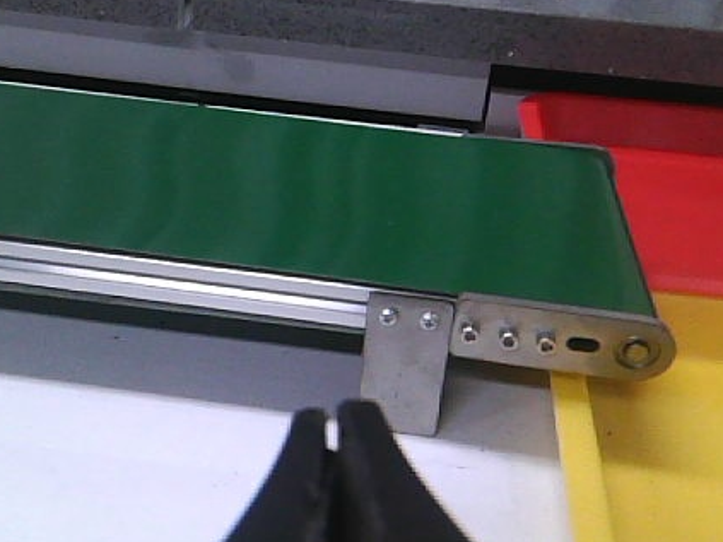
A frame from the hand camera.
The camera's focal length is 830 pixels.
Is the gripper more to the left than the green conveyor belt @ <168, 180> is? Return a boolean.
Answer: False
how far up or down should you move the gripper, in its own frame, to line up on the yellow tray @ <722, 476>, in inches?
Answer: Down 5.2 in
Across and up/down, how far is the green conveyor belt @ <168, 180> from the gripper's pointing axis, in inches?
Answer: Left 2.9 in, down 1.4 in
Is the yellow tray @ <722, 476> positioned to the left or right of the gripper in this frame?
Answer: Right
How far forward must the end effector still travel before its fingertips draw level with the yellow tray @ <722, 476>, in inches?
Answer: 7.1 in
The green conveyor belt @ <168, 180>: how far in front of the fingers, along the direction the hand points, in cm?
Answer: 27.2 cm
